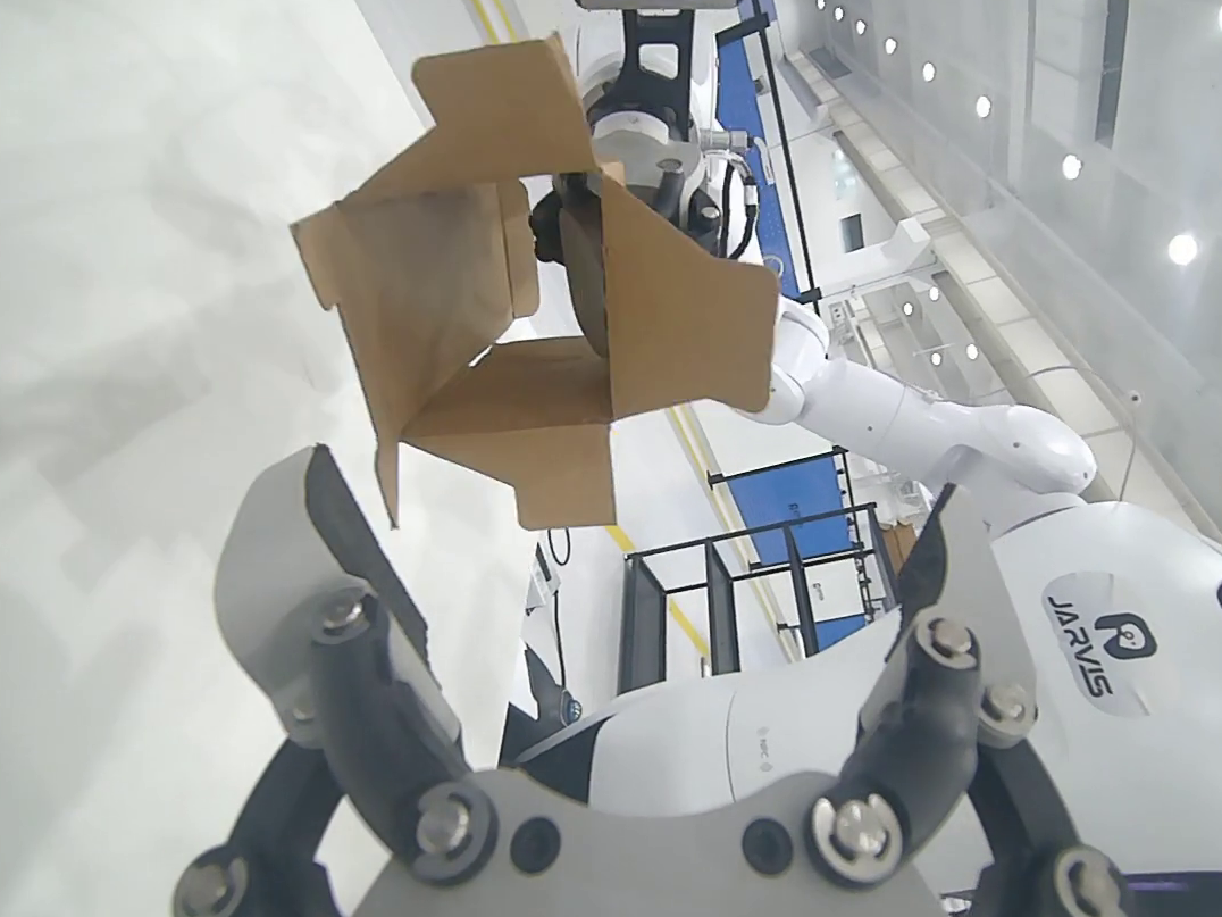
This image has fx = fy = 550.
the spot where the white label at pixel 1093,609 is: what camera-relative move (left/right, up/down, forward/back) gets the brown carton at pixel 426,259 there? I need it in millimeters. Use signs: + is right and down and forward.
[372, 167, 176]
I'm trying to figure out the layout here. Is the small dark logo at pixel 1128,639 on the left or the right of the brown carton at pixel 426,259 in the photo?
right
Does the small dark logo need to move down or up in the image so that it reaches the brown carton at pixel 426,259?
up
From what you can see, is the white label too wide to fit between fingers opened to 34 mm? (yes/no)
Yes
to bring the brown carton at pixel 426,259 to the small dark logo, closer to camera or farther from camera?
farther
